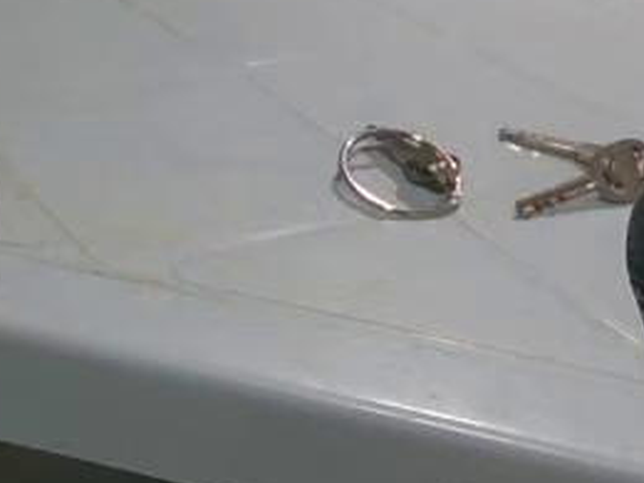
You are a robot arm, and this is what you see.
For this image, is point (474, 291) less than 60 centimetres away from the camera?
yes
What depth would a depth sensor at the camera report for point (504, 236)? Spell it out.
thirty-one centimetres
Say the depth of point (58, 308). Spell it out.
twenty-six centimetres
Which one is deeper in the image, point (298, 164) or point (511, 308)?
point (298, 164)
